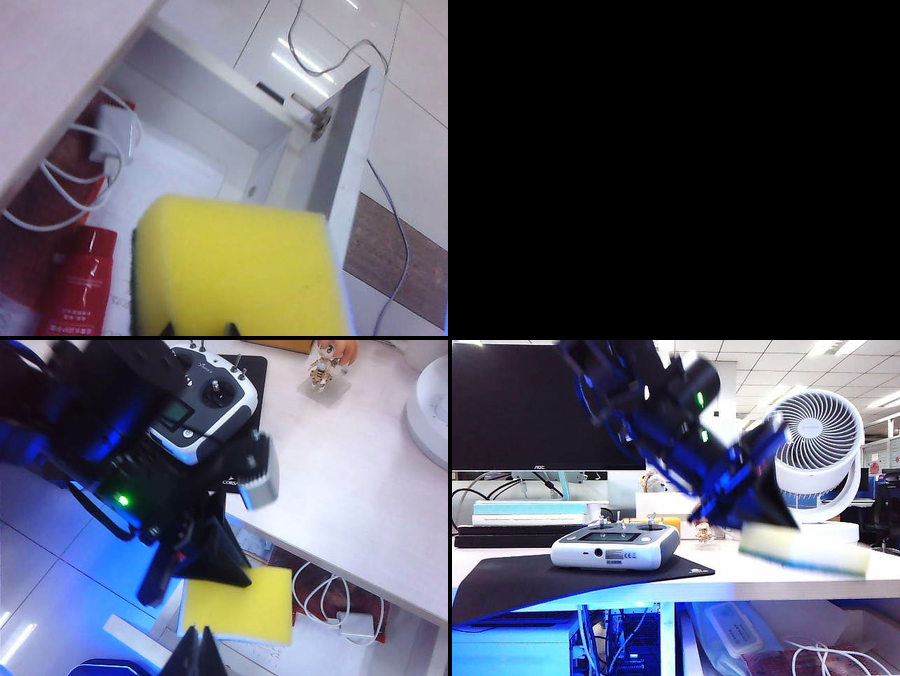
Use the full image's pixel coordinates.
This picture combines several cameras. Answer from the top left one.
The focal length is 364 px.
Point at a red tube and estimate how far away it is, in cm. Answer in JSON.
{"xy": [74, 306], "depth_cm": 27.5}
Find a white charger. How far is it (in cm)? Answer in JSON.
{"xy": [117, 133], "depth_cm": 32.7}
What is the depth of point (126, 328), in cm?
30.4
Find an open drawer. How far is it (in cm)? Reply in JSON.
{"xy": [339, 158], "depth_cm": 30.1}
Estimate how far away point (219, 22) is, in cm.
125.0
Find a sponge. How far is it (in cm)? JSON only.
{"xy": [247, 287], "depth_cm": 11.0}
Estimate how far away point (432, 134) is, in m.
1.615
